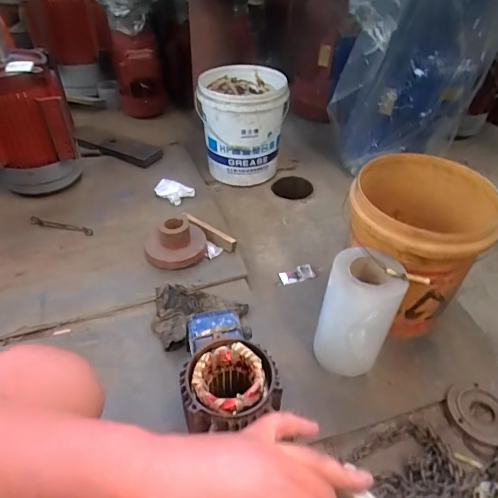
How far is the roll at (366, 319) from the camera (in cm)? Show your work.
Opposite edges: (375, 263), (328, 371)
Actual size parallel to the image plane ≈ 23.6 cm
Size in pixels = √((375 - 328)² + (371 - 263)²) = 118 px
Focal length ≈ 410 px
Distance from the camera = focal length × actual size / size in pixels = 410 × 23.6 / 118 = 82.0 cm
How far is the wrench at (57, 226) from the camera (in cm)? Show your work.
Opposite edges: (30, 219), (93, 233)
Actual size parallel to the image plane ≈ 18.7 cm
Size in pixels = √((93 - 30)² + (233 - 219)²) = 65 px
Distance from the camera = focal length × actual size / size in pixels = 410 × 18.7 / 65 = 118.0 cm
